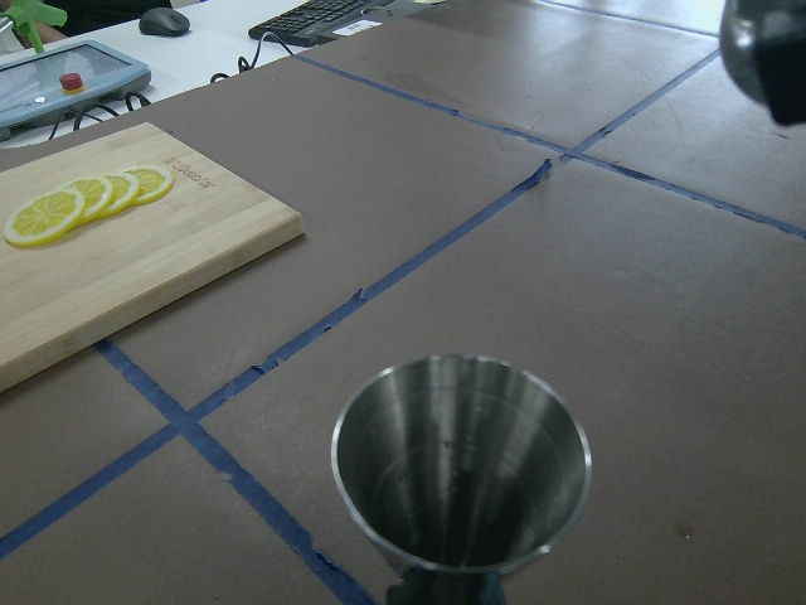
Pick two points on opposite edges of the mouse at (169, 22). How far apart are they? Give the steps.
Real size ≈ 9.4 cm
Endpoints: (140, 22), (189, 22)
Size in pixels = 189 - 140 = 49 px
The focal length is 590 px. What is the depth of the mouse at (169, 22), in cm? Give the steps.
Depth = focal length × real size / size in pixels = 590 × 9.4 / 49 = 113.2 cm
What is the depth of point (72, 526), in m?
0.267
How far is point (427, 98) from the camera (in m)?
0.623
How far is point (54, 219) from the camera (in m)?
0.414
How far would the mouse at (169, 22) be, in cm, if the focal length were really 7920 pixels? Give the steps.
Depth = focal length × real size / size in pixels = 7920 × 9.4 / 49 = 1519.3 cm
